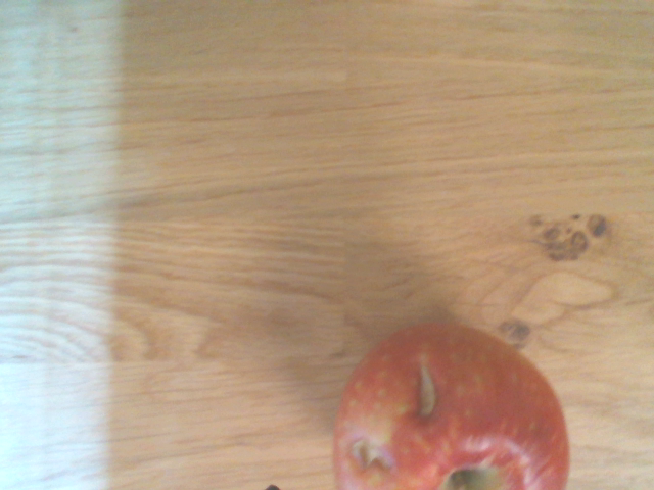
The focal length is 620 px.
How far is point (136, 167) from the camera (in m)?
0.222
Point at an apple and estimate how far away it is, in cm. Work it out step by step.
Location: (446, 408)
Edge pixels: (339, 407), (560, 407)
Apparent size = 560 - 339 = 221 px
Real size ~ 6.5 cm
Distance = focal length * real size / apparent size = 620 * 6.5 / 221 = 18.2 cm
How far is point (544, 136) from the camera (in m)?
0.228
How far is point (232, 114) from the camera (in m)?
0.224
